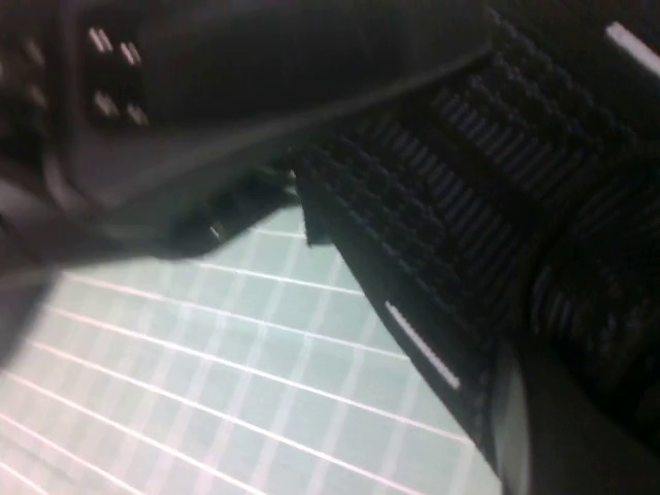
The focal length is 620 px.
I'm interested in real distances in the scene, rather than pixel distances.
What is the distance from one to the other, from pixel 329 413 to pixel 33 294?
16.02 inches

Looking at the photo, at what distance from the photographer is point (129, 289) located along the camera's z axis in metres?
0.619

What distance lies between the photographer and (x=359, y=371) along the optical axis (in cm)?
46.2

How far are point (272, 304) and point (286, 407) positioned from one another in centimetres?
8.8

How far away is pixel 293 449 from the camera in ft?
1.535

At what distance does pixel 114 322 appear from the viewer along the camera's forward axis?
611mm

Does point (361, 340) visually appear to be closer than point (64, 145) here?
No

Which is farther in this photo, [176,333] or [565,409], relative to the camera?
[176,333]

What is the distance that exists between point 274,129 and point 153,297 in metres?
0.495

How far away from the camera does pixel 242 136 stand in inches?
5.16

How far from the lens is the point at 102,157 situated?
136 mm

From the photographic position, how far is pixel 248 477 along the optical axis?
0.475 m

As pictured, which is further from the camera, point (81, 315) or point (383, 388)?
point (81, 315)

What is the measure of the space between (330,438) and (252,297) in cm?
14.7

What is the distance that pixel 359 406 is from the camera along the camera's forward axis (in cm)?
45.1

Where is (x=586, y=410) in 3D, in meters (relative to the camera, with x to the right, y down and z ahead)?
(0.030, 0.017, 0.073)

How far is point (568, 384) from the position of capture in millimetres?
84

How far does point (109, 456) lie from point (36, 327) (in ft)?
0.650

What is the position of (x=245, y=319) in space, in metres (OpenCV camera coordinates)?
(-0.070, 0.050, 0.537)

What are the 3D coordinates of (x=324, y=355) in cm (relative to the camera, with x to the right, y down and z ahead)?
(-0.3, 7.3, 48.5)

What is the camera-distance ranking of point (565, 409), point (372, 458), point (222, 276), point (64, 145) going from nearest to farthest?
1. point (565, 409)
2. point (64, 145)
3. point (372, 458)
4. point (222, 276)

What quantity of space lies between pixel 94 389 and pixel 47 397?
0.070 m

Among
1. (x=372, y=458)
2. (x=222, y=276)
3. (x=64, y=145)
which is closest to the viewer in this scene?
(x=64, y=145)
